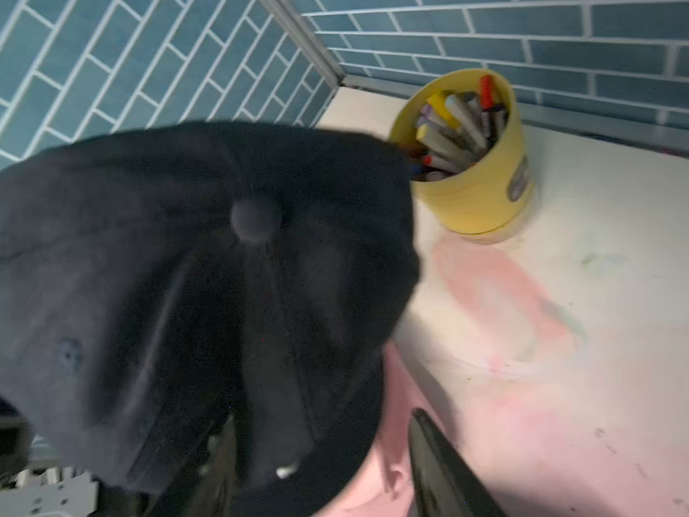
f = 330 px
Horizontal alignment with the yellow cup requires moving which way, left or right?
Right.
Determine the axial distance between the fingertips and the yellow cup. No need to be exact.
23 centimetres.
